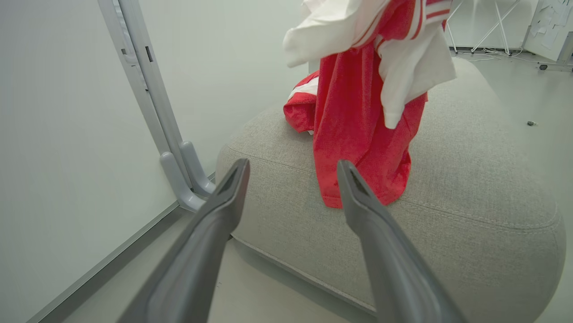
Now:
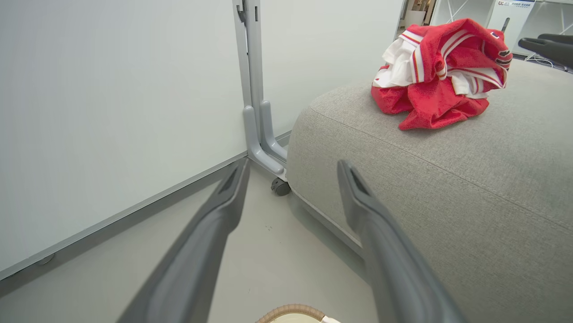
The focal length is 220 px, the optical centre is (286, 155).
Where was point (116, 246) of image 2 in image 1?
out of view
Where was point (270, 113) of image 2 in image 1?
[195, 153]
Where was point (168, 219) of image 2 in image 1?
[93, 311]
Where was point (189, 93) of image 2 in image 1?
[82, 157]
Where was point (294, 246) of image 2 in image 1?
[249, 296]
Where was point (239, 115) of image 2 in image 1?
[157, 164]
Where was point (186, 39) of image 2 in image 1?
[63, 97]
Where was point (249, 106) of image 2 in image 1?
[166, 153]
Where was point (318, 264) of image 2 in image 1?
[278, 310]
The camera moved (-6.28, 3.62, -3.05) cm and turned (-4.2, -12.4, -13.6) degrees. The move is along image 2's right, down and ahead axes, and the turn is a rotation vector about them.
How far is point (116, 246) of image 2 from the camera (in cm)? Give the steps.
Match in image 1: out of view, so can't triangulate
Depth by eye: about 53.5 cm
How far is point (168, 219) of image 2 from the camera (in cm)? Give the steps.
Match in image 1: (93, 311)
Lens distortion: too large to triangulate
Depth by eye: about 60.9 cm
